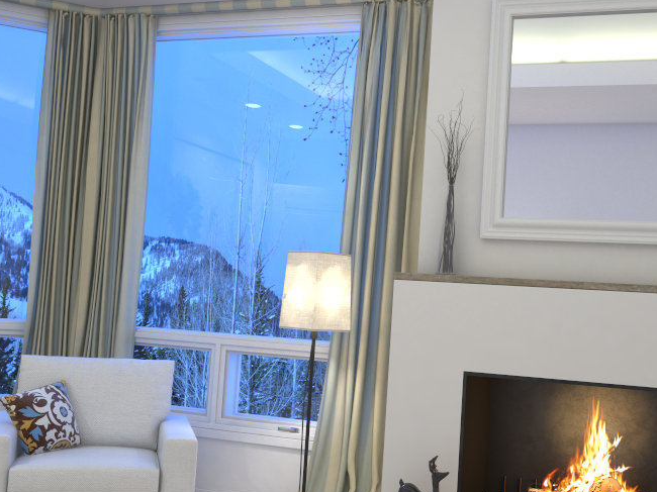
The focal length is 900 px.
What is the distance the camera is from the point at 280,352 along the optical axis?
4130 millimetres

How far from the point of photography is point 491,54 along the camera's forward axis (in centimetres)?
341

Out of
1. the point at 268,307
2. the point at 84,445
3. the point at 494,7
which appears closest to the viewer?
the point at 494,7

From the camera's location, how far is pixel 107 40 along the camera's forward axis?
4530 millimetres

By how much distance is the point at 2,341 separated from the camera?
4.43m

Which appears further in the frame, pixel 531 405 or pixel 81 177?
pixel 81 177

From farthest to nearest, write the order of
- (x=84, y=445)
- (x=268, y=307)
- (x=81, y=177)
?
1. (x=81, y=177)
2. (x=268, y=307)
3. (x=84, y=445)

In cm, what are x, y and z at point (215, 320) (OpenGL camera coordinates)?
(-54, -36, -434)

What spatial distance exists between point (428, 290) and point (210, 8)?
1866 mm

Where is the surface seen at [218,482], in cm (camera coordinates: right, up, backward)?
(-50, -109, -418)

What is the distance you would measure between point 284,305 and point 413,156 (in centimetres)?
85

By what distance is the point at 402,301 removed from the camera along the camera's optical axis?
3.40 meters

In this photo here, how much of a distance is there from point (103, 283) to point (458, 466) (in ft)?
6.77

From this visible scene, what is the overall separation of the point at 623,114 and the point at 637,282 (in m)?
0.62

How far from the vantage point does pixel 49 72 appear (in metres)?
4.51

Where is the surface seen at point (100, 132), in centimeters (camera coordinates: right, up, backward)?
(-113, 56, -452)

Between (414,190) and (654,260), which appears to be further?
(414,190)

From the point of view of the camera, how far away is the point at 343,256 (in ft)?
12.1

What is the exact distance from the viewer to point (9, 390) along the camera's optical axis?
444cm

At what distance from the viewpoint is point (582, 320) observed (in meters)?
3.14

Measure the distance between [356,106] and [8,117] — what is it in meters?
1.79

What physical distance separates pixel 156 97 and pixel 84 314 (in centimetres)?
114

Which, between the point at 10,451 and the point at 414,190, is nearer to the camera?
the point at 10,451
